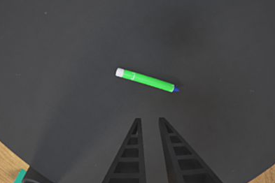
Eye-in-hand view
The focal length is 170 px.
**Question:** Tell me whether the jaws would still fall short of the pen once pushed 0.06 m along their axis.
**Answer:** Yes.

